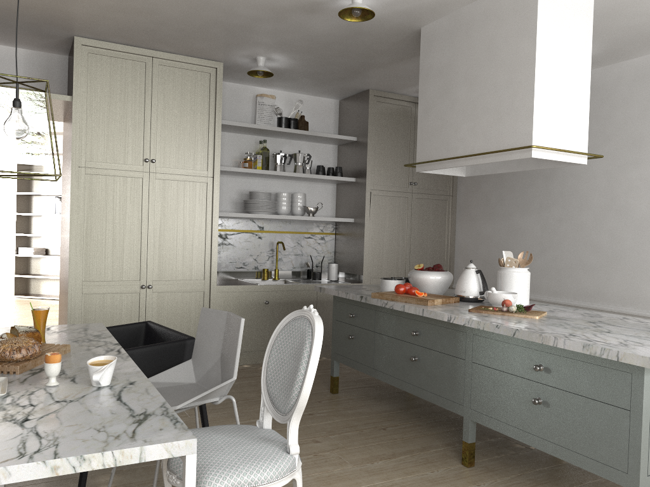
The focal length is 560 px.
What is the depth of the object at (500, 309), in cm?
274.7
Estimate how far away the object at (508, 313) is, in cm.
276.8
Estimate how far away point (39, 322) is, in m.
2.251
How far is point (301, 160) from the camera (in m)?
4.917
